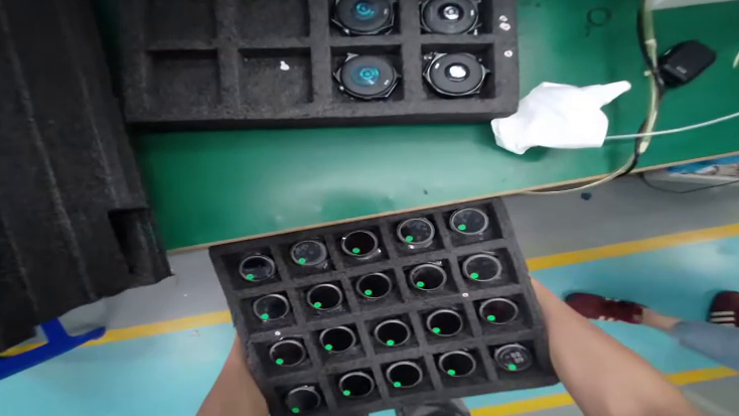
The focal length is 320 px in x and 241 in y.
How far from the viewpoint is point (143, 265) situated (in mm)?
259

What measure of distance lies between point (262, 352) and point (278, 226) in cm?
22.9

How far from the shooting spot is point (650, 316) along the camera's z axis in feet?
3.301

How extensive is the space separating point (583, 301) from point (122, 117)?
1.329 metres

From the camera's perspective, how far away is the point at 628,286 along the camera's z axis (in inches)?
46.13

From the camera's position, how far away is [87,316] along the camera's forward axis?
929mm

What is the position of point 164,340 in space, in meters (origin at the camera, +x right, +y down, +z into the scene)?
(-0.682, 0.577, 1.004)

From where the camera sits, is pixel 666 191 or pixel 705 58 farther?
pixel 666 191

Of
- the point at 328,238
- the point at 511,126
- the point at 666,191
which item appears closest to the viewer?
the point at 511,126

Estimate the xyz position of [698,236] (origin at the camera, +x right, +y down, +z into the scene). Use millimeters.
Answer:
(1043, 121, 1108)

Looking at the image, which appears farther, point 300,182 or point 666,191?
point 666,191

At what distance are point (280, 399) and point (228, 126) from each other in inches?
16.82

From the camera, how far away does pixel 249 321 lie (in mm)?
384

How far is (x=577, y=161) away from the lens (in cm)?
32.2

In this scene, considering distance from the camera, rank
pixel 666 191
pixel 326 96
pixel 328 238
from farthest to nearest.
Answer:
pixel 666 191 > pixel 328 238 > pixel 326 96

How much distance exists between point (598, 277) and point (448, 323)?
3.489 feet

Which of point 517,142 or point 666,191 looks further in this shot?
point 666,191

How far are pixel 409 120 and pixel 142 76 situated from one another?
0.721ft

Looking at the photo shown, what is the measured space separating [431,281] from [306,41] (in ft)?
1.144

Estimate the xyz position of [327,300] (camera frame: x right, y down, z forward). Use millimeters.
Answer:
(-54, 152, 396)

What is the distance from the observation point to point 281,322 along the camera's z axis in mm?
391

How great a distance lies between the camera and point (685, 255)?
1140mm

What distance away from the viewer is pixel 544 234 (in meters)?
1.163
